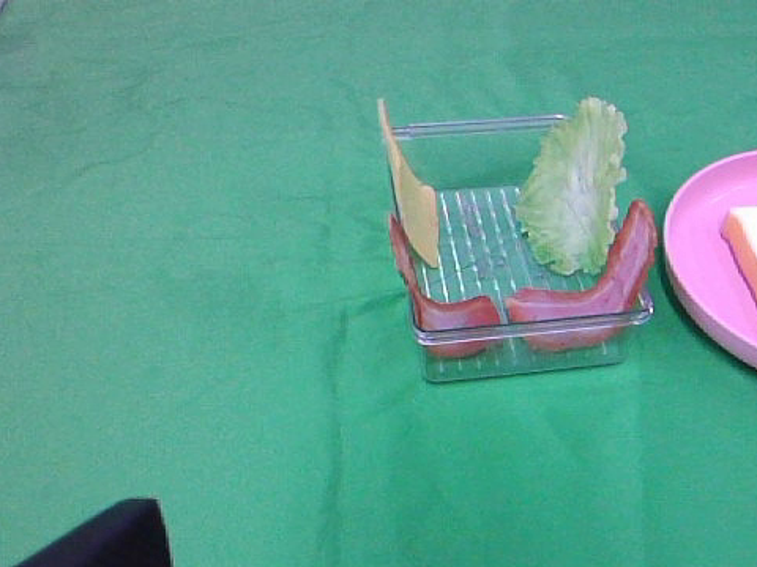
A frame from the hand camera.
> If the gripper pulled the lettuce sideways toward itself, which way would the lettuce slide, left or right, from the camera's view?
left
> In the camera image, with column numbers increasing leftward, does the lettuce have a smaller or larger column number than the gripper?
smaller
